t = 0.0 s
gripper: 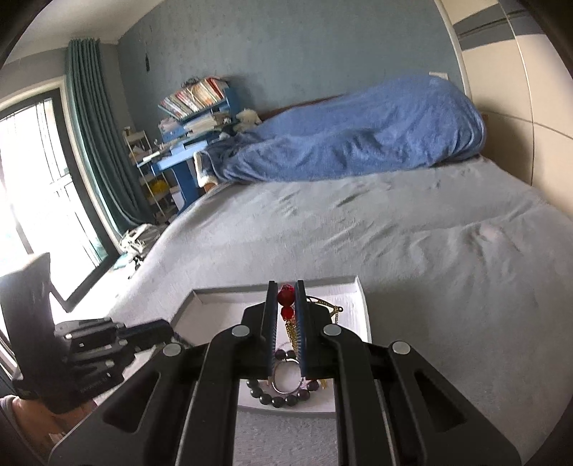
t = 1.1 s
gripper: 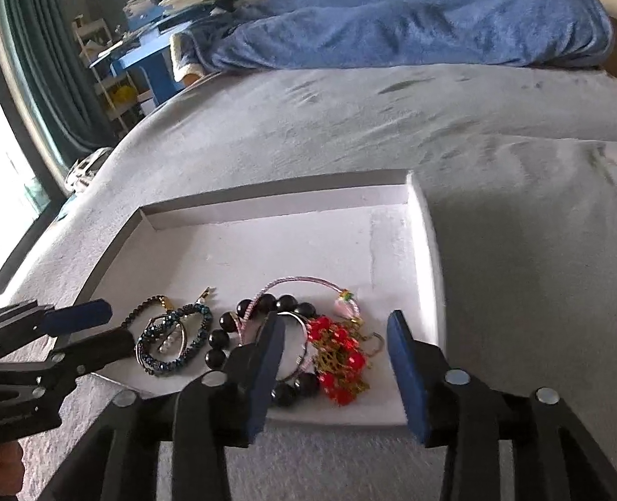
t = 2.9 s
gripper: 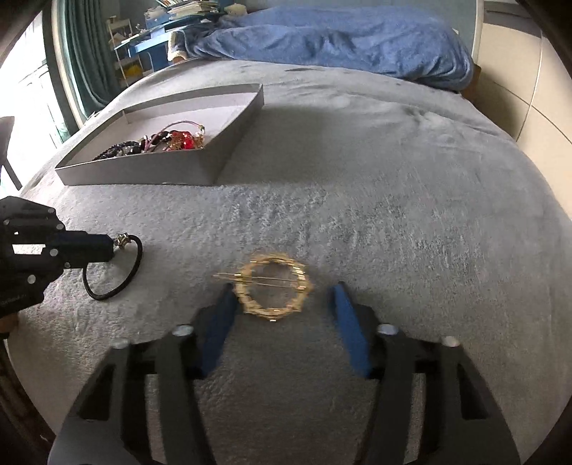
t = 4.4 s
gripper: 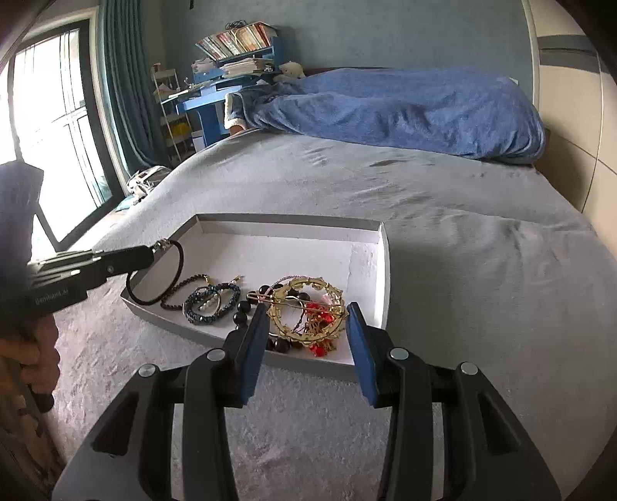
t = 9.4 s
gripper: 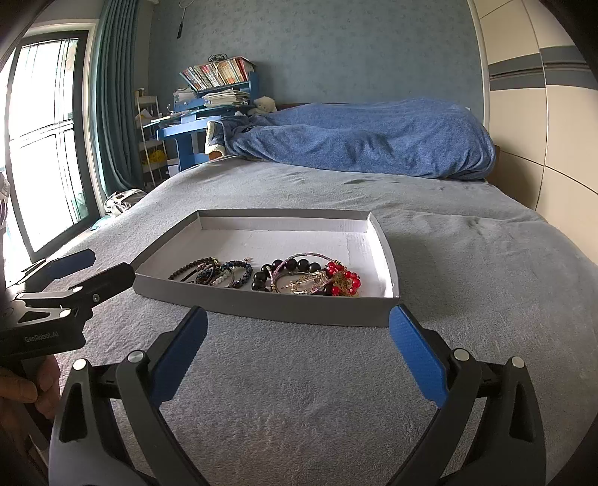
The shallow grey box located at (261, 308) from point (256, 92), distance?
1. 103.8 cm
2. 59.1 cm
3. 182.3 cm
3. 182.3 cm
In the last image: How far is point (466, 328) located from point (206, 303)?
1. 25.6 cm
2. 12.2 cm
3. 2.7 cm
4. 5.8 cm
1. 25.6 cm
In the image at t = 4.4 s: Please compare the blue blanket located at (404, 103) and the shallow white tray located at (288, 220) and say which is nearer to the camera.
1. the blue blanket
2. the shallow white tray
2. the shallow white tray
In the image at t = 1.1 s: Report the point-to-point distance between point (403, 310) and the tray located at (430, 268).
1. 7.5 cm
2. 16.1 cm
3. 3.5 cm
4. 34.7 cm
3. 3.5 cm
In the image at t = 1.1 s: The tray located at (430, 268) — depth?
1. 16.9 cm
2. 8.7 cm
1. 16.9 cm
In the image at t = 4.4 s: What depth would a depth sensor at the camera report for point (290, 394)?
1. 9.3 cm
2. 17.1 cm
2. 17.1 cm
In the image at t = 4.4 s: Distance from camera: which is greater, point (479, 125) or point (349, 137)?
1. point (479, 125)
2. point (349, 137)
2. point (349, 137)
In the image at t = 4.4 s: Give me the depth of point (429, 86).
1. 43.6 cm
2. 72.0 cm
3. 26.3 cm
2. 72.0 cm
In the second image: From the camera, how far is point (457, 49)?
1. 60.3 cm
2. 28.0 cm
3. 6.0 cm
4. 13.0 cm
1. 60.3 cm
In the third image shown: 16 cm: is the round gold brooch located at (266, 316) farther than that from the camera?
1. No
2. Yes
1. No
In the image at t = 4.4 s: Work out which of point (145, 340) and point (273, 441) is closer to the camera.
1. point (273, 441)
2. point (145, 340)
1. point (273, 441)
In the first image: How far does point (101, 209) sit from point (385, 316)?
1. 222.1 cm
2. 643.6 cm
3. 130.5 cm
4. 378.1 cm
1. 222.1 cm
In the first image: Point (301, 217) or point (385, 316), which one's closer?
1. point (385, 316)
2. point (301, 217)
1. point (385, 316)
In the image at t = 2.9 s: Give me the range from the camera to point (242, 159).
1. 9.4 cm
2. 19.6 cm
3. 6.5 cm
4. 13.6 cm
2. 19.6 cm
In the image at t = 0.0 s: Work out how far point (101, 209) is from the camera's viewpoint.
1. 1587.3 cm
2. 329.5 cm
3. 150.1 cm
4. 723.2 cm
3. 150.1 cm
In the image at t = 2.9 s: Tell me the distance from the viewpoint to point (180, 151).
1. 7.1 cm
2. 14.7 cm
2. 14.7 cm
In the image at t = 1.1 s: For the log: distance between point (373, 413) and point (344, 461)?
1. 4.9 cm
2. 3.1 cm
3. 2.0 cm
2. 3.1 cm
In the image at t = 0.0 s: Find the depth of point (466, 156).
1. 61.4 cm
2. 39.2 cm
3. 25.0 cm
1. 61.4 cm
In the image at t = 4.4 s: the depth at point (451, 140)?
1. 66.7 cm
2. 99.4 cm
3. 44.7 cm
1. 66.7 cm
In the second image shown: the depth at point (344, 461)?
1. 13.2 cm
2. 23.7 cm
1. 13.2 cm
